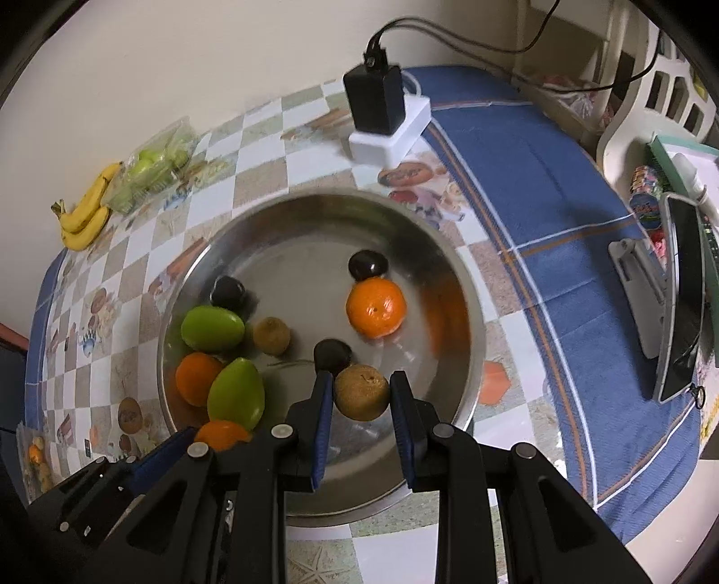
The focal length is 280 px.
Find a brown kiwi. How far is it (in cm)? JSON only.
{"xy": [360, 386], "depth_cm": 11.2}
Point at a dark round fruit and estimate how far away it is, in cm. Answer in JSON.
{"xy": [365, 264], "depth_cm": 18.0}
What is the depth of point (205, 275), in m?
0.21
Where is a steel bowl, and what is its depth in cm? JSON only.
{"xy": [290, 248], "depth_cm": 22.2}
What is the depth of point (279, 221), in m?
0.21
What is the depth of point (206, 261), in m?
0.21
